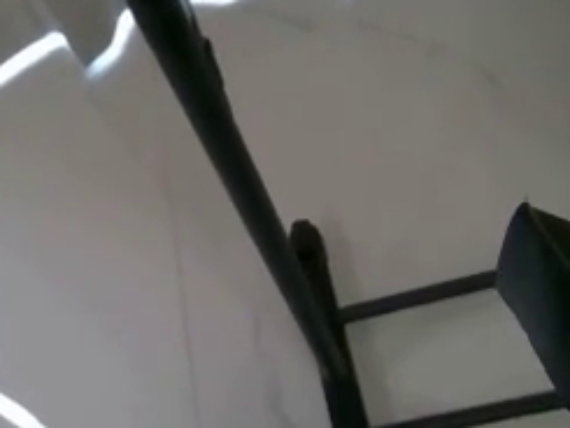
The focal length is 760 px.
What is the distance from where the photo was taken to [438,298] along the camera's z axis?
884 mm

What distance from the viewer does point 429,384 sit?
83.6cm

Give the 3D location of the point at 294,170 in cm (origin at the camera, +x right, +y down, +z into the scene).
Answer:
(0.7, -5.6, 102.2)

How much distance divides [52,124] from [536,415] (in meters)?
0.791

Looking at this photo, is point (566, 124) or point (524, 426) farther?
point (566, 124)

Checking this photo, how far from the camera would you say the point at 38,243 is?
104.6 cm

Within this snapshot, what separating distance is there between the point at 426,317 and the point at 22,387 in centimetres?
50.8

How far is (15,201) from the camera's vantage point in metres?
1.095

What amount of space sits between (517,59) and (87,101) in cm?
61.6

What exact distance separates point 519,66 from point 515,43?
1.55 inches

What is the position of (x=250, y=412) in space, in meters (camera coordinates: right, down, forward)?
(-0.042, 0.227, 0.858)

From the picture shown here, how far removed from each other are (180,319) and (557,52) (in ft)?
1.910

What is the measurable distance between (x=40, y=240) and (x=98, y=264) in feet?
0.362

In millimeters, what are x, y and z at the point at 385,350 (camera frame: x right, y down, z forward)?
(106, 152, 866)

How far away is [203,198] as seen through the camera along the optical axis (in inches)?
40.35

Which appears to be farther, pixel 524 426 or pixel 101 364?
pixel 101 364

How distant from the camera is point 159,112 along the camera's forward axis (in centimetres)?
112.5

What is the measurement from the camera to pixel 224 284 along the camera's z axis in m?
0.951

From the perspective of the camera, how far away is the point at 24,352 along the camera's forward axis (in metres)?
0.958

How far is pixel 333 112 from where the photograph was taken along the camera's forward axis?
3.463 feet
